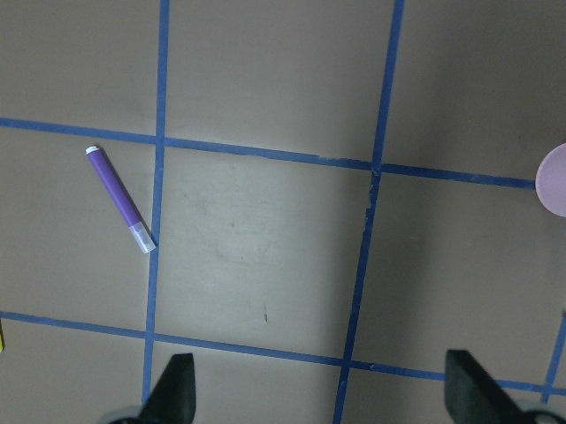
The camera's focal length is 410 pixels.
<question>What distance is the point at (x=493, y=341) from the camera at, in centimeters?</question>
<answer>~48.1 cm</answer>
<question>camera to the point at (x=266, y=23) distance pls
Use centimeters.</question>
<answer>~42.6 cm</answer>
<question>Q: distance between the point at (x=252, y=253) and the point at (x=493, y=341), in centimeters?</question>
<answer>~30.1 cm</answer>
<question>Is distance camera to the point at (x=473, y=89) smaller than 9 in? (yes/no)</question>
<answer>no</answer>
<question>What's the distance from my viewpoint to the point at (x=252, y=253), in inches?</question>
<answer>~18.8 in</answer>
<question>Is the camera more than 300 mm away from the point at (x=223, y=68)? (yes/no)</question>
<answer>yes</answer>
